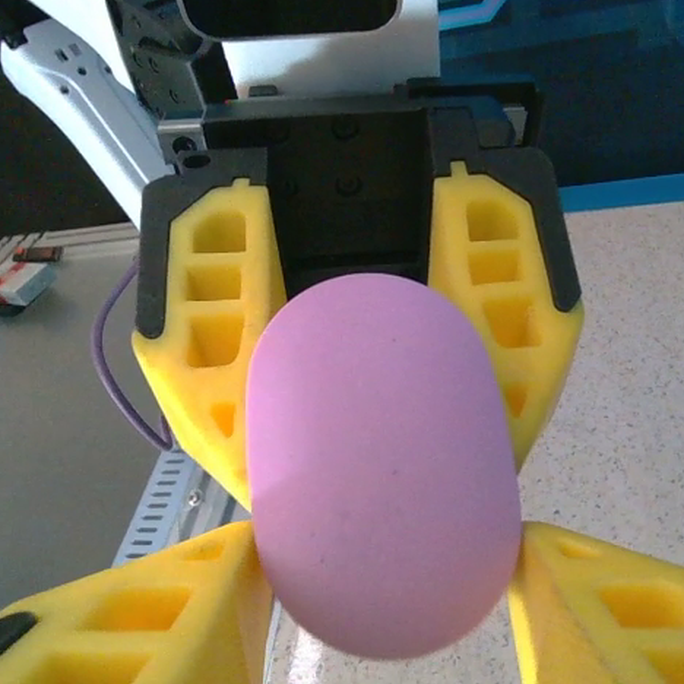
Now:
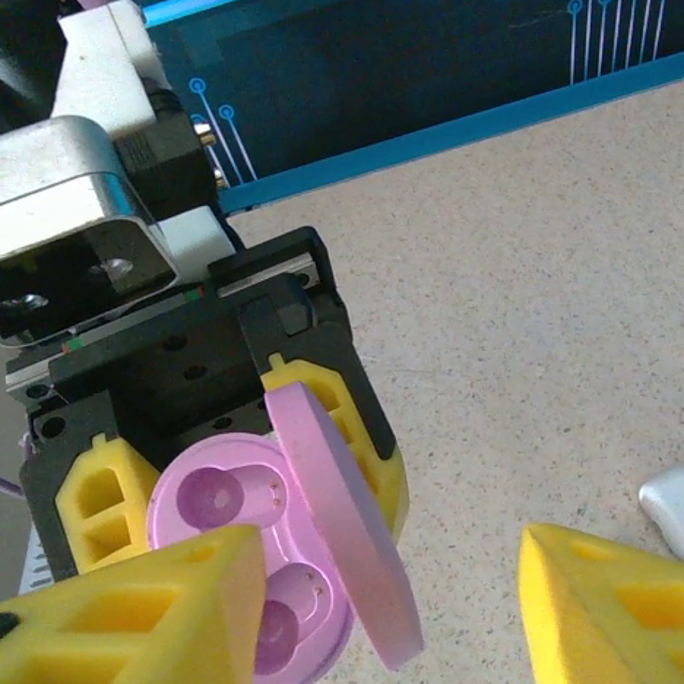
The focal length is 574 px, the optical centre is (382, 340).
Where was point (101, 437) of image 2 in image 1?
moved
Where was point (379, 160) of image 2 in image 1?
hidden
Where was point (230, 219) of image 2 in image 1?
hidden
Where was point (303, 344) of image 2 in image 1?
moved
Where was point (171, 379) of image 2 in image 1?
moved
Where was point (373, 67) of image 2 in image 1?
[568, 112]
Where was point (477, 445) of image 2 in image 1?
[611, 515]
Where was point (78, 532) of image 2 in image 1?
moved
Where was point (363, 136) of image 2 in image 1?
hidden
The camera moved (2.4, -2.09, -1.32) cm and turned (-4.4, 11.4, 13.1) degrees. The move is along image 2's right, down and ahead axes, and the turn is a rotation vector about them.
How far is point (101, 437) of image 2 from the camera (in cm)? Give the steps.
Match in image 1: it moved, so can't triangulate
Depth ≈ 14.4 cm
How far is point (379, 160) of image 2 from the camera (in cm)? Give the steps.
Match in image 1: hidden, so can't triangulate
Depth ≈ 71.9 cm
